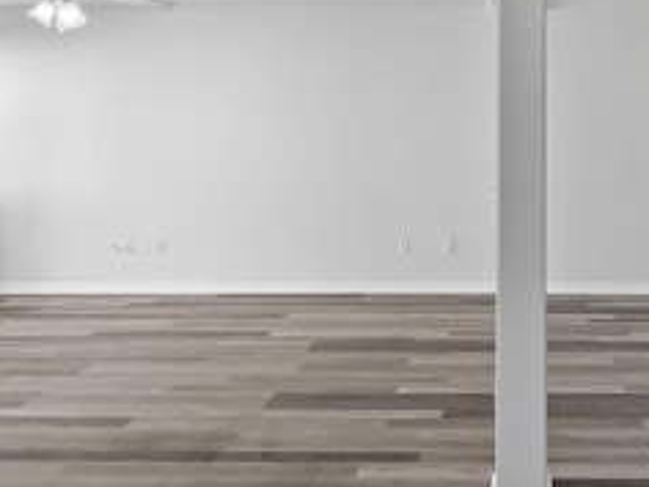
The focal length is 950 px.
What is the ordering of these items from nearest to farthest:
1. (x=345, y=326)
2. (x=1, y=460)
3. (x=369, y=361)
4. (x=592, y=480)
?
(x=592, y=480), (x=1, y=460), (x=369, y=361), (x=345, y=326)

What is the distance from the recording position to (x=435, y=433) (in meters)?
4.54

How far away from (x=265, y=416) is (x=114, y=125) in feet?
14.0

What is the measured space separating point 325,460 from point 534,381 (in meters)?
1.26

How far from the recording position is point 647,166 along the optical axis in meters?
7.69

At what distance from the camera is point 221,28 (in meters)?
8.22

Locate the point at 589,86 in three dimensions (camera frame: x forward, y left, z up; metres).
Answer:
(7.69, -2.22, 1.31)

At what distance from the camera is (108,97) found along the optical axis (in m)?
8.48

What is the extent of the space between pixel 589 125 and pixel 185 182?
3.47 m

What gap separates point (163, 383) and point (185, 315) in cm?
194

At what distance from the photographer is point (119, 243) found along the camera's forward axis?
8624 mm

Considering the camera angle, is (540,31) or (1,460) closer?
(540,31)

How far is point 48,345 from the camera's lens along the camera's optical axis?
679 cm

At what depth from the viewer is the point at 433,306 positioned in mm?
7525

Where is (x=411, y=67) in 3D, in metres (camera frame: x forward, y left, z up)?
(7.95, -0.73, 1.49)

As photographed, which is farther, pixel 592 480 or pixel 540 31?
pixel 592 480

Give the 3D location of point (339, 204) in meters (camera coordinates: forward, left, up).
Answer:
(8.21, -0.15, 0.34)

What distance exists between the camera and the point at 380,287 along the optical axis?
27.0 feet

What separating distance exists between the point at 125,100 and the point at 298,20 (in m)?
1.63

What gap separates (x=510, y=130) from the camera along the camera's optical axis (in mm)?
3281

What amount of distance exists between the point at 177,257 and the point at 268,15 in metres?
2.20

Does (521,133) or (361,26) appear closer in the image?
(521,133)

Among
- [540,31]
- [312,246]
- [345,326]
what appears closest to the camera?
[540,31]
